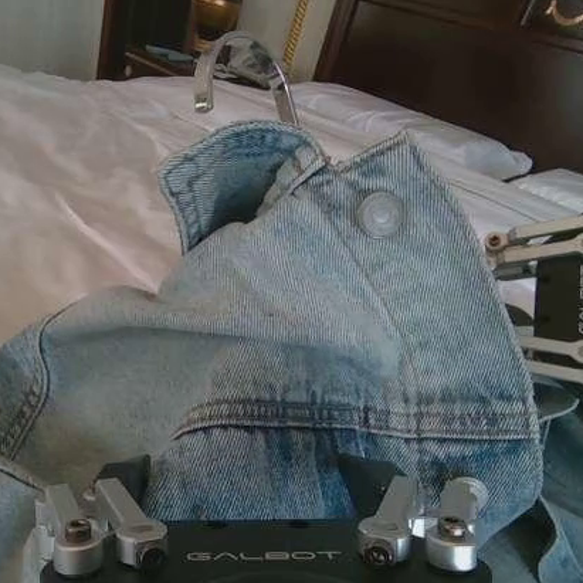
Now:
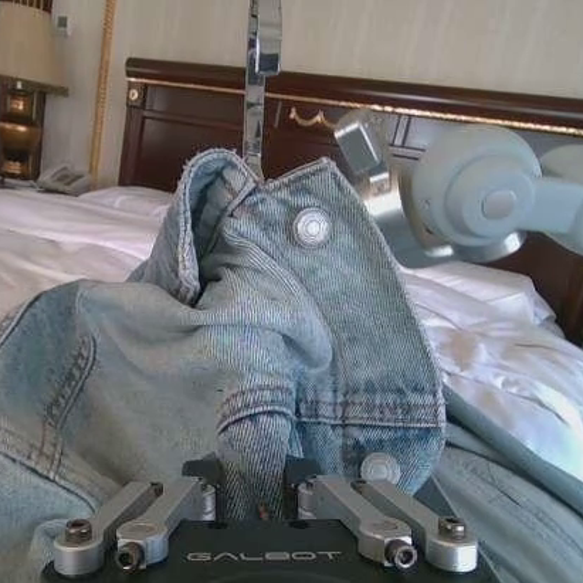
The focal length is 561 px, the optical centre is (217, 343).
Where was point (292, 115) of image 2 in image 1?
[550, 10]
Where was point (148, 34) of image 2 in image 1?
out of view
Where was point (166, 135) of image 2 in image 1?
[380, 24]
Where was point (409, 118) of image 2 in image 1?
out of view
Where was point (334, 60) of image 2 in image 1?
out of view
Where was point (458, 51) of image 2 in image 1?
out of view
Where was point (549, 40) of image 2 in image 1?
out of view
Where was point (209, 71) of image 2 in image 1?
out of view
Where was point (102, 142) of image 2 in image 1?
[304, 26]
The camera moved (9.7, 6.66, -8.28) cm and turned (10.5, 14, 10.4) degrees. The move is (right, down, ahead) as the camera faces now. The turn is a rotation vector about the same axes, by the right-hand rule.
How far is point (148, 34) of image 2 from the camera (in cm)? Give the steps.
In image 1: out of view, so can't triangulate
Depth ≈ 238.9 cm
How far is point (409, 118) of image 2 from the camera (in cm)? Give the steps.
In image 1: out of view, so can't triangulate
Depth ≈ 186.0 cm
